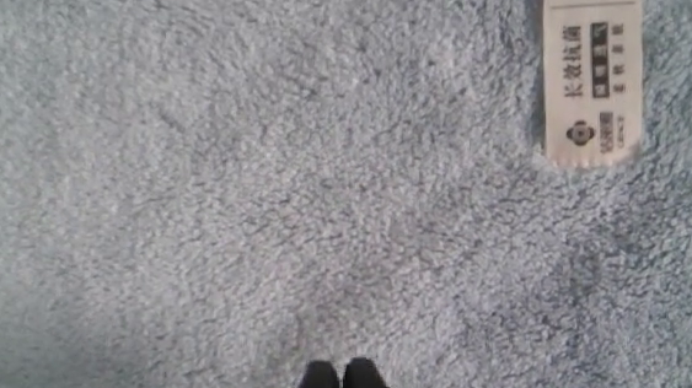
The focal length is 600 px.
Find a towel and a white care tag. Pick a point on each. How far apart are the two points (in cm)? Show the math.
Towel: at (230, 179), depth ≈ 14.7 cm
White care tag: at (590, 10), depth ≈ 13.5 cm
Gap across the image ≈ 9.0 cm
Depth gap = 14.7 − 13.5 = 1.2 cm
Straight-line distance = √(gap across the image² + depth gap²) = √(9.0² + 1.2²) = 9.1 cm
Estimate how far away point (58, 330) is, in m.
0.154
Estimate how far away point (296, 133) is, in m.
0.144
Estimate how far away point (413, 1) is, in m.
0.140
